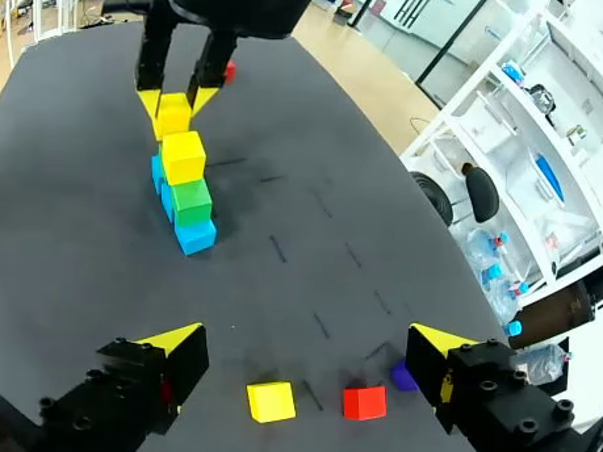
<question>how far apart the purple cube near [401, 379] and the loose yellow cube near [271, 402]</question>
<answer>About 14.7 centimeters.</answer>
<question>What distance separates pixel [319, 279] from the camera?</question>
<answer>It's 29.0 centimeters away.</answer>
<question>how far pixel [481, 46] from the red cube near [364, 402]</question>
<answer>About 316.3 centimeters, straight-line.</answer>
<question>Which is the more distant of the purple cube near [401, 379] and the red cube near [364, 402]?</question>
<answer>Farther: the purple cube</answer>
